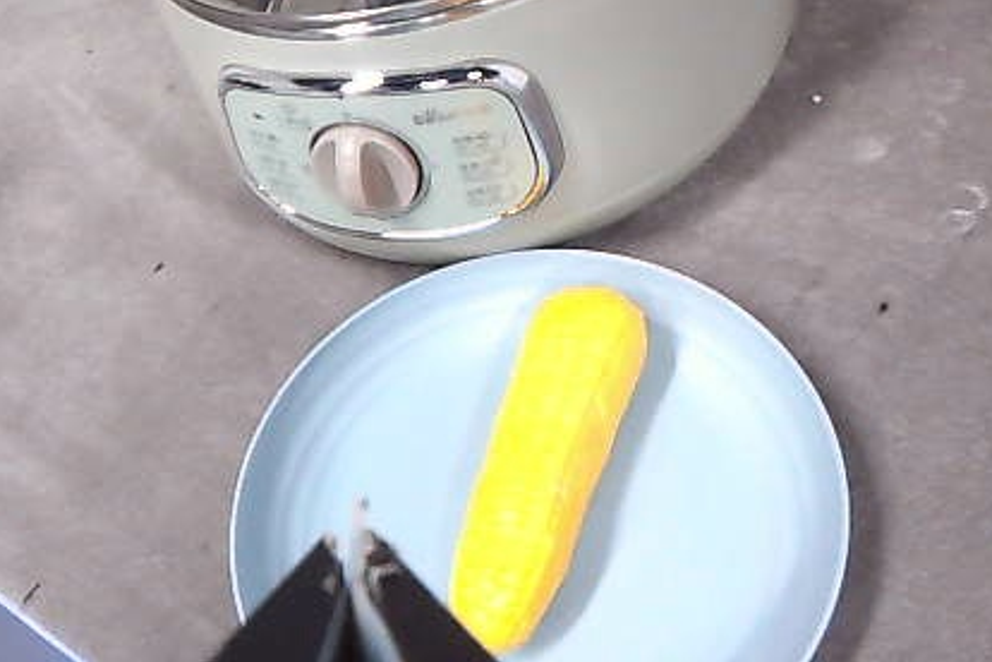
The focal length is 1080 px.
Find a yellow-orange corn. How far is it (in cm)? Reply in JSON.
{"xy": [549, 459], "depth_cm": 34.2}
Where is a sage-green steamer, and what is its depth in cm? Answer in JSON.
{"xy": [645, 46], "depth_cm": 34.8}
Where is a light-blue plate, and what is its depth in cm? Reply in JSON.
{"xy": [753, 502], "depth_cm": 34.6}
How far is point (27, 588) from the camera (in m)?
0.420
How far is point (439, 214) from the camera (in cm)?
38.4
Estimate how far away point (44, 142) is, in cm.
57.5
